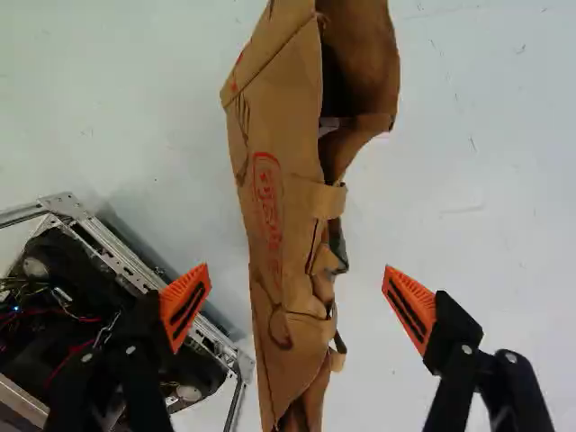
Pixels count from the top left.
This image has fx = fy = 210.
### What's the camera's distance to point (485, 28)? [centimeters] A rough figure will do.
30 centimeters

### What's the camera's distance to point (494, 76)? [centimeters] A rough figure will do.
32 centimeters

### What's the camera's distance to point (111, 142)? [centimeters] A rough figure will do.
41 centimeters

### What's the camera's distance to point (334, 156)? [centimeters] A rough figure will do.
13 centimeters

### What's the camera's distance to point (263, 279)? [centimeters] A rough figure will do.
35 centimeters

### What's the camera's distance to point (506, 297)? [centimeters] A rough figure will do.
48 centimeters

